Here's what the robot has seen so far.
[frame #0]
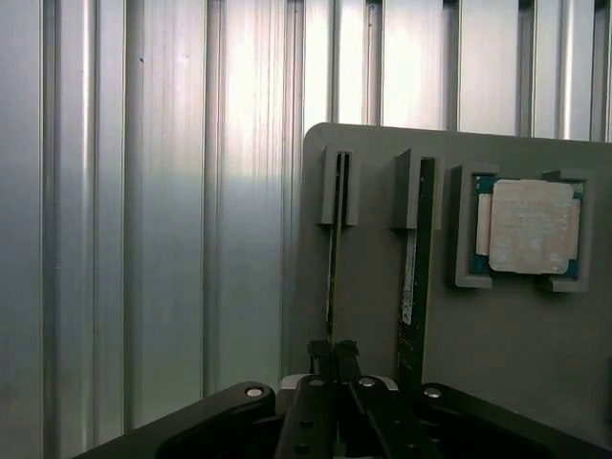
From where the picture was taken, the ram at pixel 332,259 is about 17.7 centimeters away.
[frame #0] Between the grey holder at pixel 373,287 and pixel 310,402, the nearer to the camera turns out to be pixel 310,402.
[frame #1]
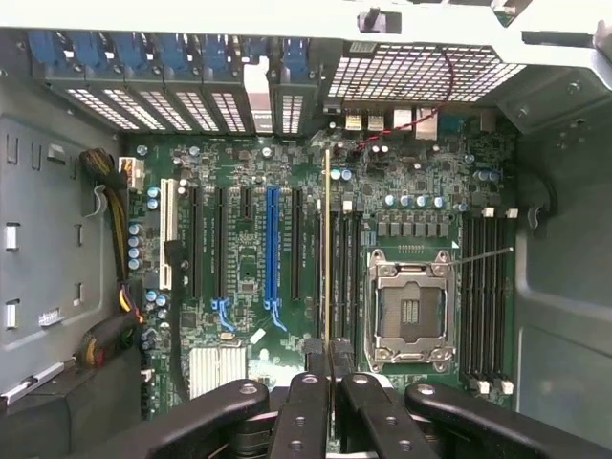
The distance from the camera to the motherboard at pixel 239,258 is 30.7 centimeters.
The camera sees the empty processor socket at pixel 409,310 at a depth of 31.1 centimeters.
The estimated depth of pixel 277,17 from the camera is 15.8 centimeters.
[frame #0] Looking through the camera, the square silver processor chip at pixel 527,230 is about 17.2 centimeters away.
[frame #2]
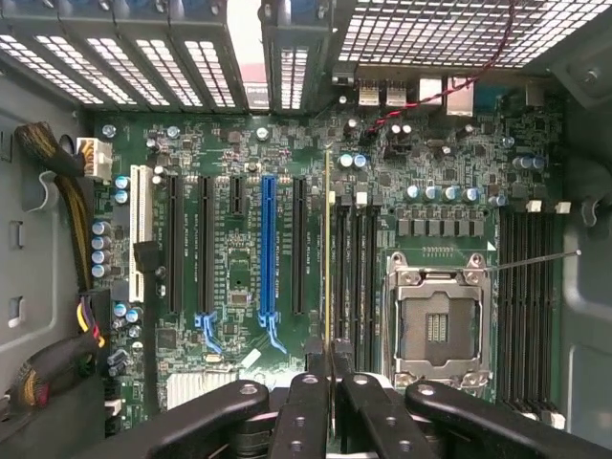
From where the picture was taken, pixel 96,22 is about 14.1 centimeters away.
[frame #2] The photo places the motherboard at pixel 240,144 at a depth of 25.1 centimeters.
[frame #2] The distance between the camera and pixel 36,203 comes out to 20.0 centimeters.
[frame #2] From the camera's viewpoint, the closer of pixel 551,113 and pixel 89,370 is pixel 89,370.
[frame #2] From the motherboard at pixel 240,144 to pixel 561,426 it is 28.2 centimeters.
